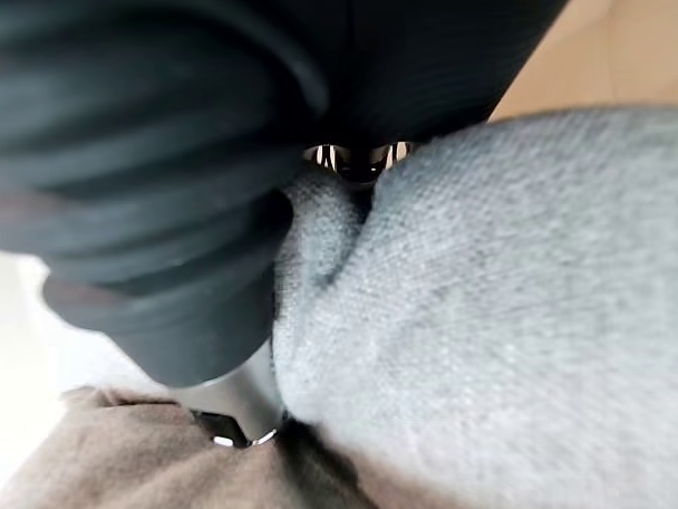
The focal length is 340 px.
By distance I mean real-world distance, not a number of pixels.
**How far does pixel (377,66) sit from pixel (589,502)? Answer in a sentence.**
As the crow flies, pixel (589,502) to pixel (377,66) is 77 mm.

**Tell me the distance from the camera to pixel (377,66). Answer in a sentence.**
In this image, the depth of pixel (377,66) is roughly 62 mm.

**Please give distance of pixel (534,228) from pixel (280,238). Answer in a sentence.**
Pixel (534,228) and pixel (280,238) sit about 43 mm from each other.

